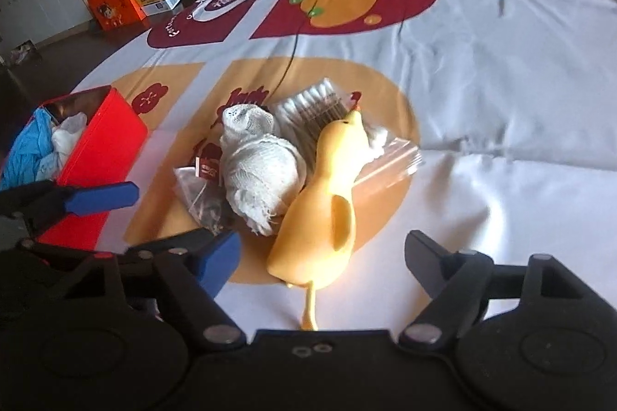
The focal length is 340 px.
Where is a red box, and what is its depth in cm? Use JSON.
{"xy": [113, 137], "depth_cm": 27.5}
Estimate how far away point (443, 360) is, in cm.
4.9
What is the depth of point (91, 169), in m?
0.249
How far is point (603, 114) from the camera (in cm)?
20.7
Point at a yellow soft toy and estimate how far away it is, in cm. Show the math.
Location: (314, 241)
Opposite edges: (291, 204), (355, 228)
Apparent span = √((355 - 291)² + (228 - 204)²) = 68 px
Real span ≈ 3.7 cm
Depth = focal length × real span / apparent span = 340 × 3.7 / 68 = 18.5 cm
